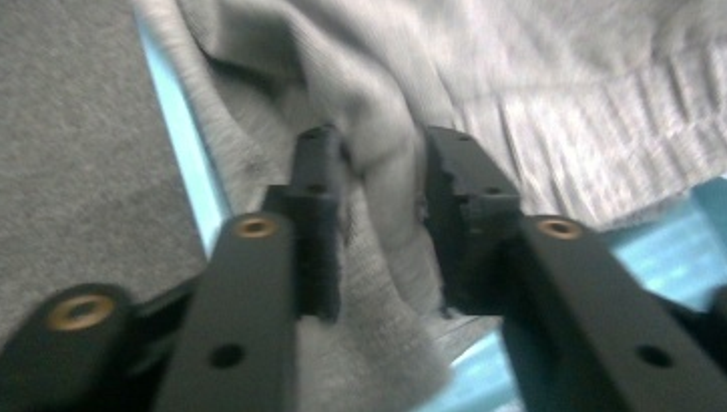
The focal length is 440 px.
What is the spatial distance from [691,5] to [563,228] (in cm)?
12.2

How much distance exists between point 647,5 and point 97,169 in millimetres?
950

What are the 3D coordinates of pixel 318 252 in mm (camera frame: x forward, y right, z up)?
(88, -9, -9)

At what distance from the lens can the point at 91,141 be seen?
2.867 feet

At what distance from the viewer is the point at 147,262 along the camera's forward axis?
824 millimetres

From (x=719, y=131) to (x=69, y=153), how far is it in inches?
39.96

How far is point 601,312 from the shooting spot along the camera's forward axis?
0.061 m

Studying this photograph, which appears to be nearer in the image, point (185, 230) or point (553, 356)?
point (553, 356)

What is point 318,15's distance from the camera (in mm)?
120

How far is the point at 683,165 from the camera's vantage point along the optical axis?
0.143 m

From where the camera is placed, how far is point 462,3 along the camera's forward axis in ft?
0.484

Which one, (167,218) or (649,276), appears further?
(167,218)

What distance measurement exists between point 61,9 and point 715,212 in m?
1.205

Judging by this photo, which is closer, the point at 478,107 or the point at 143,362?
the point at 143,362

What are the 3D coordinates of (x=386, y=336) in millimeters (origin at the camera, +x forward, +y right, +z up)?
(103, 5, -31)

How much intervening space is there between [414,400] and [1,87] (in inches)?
44.57

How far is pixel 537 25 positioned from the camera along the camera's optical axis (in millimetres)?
155

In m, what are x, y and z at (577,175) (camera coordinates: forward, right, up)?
(0.139, 0.068, 0.010)

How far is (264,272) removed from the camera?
0.227 ft

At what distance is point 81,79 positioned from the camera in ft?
2.982

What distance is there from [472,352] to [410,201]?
3.24 inches

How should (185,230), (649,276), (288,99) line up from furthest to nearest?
(185,230), (649,276), (288,99)

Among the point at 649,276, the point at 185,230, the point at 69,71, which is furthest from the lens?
the point at 69,71
